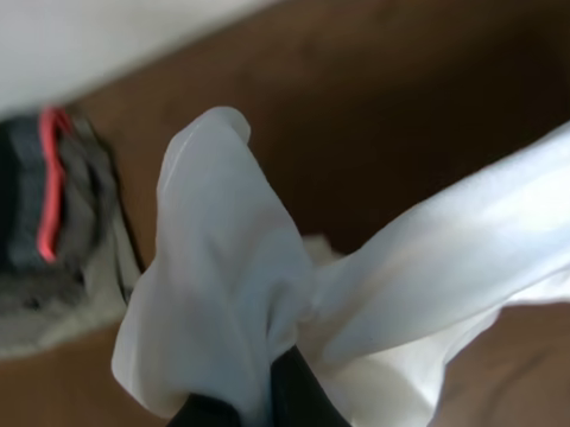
The picture puts point (132, 81) at a depth of 53.8 cm.
In camera coordinates, point (447, 62) has a depth of 48.0 cm.
Comparing point (299, 225) with point (65, 87), the nearer to the camera is point (299, 225).
